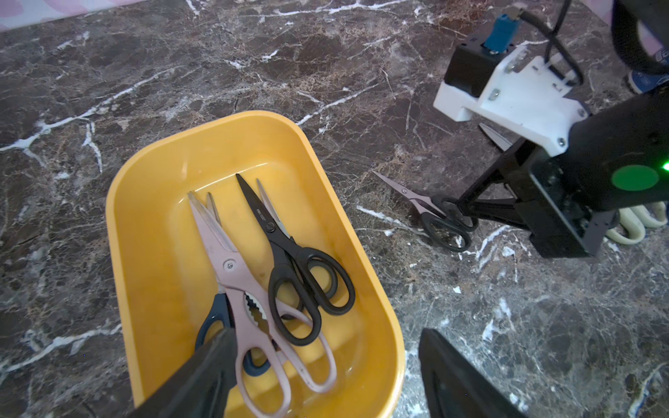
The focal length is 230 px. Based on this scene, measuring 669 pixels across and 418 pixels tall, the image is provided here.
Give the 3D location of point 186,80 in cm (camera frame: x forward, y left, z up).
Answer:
(30.5, 18.3, 15.5)

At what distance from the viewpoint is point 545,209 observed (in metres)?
0.143

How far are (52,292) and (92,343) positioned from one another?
61mm

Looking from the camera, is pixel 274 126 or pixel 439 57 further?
pixel 439 57

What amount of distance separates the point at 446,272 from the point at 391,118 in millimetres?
184

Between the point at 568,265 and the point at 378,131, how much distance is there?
9.61 inches

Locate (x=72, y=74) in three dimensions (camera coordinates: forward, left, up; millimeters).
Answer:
(299, 327, 161)

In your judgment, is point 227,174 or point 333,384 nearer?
point 333,384

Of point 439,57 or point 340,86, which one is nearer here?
point 340,86

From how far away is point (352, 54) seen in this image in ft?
1.106

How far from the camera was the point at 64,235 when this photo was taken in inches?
9.06

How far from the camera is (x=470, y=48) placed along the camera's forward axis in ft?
0.501

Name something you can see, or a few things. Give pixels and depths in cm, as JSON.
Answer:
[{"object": "pink scissors", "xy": [232, 267], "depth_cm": 21.3}, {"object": "blue scissors", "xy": [212, 320], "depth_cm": 20.2}]

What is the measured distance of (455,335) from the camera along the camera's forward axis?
21.8cm

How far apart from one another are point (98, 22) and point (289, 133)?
1.188 feet

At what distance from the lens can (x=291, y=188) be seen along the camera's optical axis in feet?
0.843

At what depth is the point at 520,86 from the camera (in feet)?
0.523

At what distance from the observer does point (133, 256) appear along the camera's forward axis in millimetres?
177
